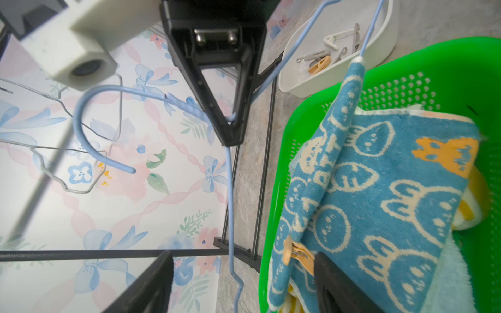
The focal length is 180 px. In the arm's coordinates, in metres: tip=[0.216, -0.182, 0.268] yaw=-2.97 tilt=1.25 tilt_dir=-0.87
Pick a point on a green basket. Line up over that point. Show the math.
Green basket: pixel (451, 73)
Where the gripper would land: (377, 257)
Offset right in the picture ≈ 0.105 m
Offset up in the picture ≈ 0.160 m
Picture right, in the arm's axes = (cos(yaw), sin(yaw)) = (cos(-2.97), sin(-2.97)) = (-0.985, -0.171)
Picture up, in the arm's axes = (-sin(yaw), cos(yaw)) = (0.171, -0.985)
Move = offset right * picture right + offset up * picture up = 0.105 * (-0.985, -0.171) + 0.160 * (0.171, -0.985) = (-0.076, -0.176) m
Target = tip + move = (0.216, -0.182) + (-0.076, -0.176) = (0.140, -0.358) m
Length of the move = sqrt((-0.076)^2 + (-0.176)^2) = 0.192 m
Already lined up (within 0.02 m)? 0.192 >= 0.02, so no
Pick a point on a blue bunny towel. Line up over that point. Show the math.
Blue bunny towel: pixel (373, 199)
Where the gripper would land: (377, 257)
Offset right in the picture ≈ 0.010 m, ignoring height (the point only appears left of the landing spot because of the viewpoint)
Offset up in the picture ≈ 0.052 m
Picture right, in the arm's axes = (cos(yaw), sin(yaw)) = (cos(-2.97), sin(-2.97)) = (-0.985, -0.171)
Picture up, in the arm's axes = (-sin(yaw), cos(yaw)) = (0.171, -0.985)
Move = offset right * picture right + offset up * picture up = 0.010 * (-0.985, -0.171) + 0.052 * (0.171, -0.985) = (-0.001, -0.053) m
Target = tip + move = (0.216, -0.182) + (-0.001, -0.053) = (0.215, -0.235) m
Length of the move = sqrt((-0.001)^2 + (-0.053)^2) = 0.053 m
Already lined up (within 0.02 m)? 0.053 >= 0.02, so no
